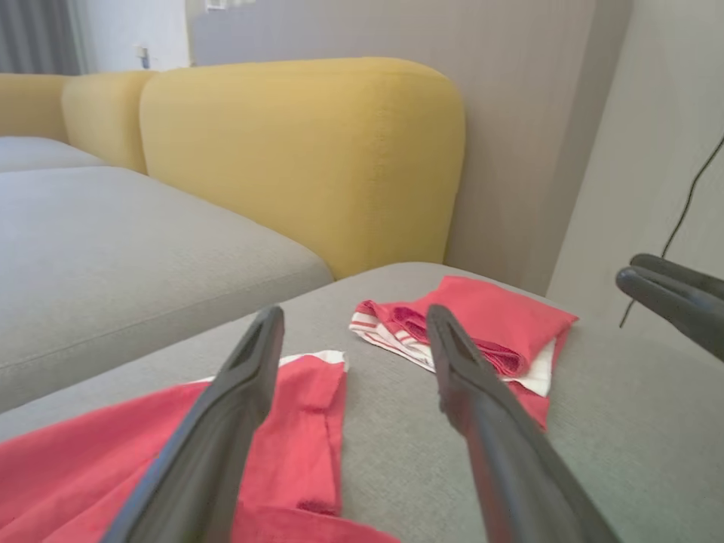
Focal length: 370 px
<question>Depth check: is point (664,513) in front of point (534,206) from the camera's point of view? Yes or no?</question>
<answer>yes</answer>
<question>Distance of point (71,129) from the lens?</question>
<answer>1.93 meters</answer>
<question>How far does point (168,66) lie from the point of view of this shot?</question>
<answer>1.70 meters</answer>
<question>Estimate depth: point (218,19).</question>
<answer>1.36 meters</answer>
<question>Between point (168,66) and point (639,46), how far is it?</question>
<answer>1.80 meters</answer>
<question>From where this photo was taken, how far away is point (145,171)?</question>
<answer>1.40 meters</answer>
